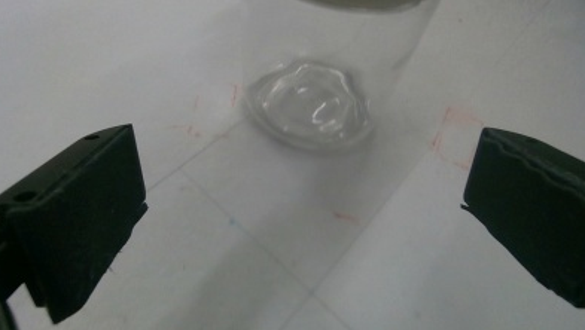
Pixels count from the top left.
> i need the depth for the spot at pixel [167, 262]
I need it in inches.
approximately 5.6 in
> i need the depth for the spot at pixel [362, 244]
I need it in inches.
approximately 6.2 in
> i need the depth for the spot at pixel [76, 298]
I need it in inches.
approximately 2.4 in
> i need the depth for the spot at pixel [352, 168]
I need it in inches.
approximately 7.2 in
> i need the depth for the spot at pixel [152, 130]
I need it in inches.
approximately 7.2 in
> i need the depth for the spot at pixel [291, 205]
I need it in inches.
approximately 6.5 in
